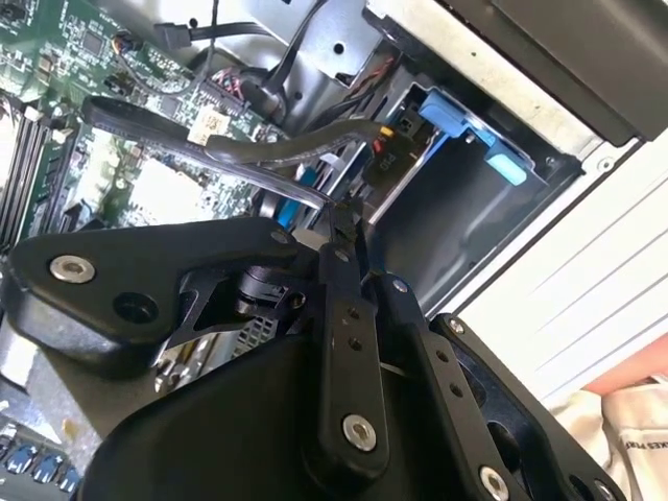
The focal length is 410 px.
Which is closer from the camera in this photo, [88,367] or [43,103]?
[88,367]

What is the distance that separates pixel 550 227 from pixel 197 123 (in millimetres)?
235

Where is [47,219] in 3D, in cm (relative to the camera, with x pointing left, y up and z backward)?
(23.0, 2.4, -33.0)

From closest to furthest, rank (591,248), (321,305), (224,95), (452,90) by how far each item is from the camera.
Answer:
1. (321,305)
2. (452,90)
3. (224,95)
4. (591,248)

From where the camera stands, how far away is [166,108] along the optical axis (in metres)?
0.29

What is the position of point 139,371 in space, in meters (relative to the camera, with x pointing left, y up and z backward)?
(0.032, -0.020, -0.067)

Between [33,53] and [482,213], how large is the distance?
306 mm

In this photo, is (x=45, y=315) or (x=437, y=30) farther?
(x=437, y=30)

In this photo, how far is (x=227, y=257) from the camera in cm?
9.2

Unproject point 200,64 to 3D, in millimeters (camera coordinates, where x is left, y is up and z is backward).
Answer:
(89, 125, -278)

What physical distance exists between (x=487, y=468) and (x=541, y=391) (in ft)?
1.44

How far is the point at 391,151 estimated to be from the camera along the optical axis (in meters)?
0.15

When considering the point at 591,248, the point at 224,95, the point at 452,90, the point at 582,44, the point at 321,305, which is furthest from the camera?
the point at 591,248

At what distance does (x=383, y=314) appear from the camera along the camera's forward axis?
0.11 meters

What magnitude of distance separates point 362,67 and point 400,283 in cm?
12.0

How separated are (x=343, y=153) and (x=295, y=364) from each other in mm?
139

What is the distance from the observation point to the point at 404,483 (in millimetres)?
65

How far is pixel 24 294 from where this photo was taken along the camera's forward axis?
0.06 meters

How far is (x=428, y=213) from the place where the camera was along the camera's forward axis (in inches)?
9.74

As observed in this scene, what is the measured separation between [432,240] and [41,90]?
287mm

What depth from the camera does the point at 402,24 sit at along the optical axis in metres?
0.12

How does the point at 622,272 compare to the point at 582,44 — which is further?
the point at 622,272

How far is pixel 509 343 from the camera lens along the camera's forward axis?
1.331 feet
